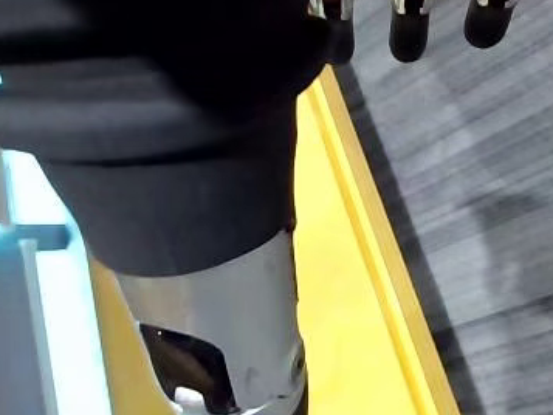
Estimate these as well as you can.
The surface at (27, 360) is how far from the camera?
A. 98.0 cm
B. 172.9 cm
A
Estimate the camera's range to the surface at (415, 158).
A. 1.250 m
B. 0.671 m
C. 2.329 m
B
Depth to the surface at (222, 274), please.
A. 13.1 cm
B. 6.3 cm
B
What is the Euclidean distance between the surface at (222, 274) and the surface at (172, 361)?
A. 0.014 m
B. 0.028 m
A
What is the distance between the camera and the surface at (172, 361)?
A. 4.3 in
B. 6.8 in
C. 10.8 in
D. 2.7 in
D
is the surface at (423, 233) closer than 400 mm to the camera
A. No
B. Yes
A
